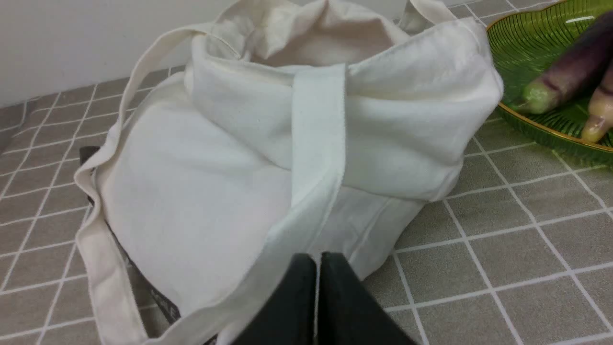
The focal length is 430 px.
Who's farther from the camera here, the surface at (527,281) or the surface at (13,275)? The surface at (13,275).
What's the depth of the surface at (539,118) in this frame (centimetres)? 37.1cm.
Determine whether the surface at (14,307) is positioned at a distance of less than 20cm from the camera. Nope.
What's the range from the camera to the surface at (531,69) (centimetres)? 42.0cm.
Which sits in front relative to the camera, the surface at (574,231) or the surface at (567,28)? The surface at (574,231).
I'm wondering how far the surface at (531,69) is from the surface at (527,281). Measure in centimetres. 24.2cm.
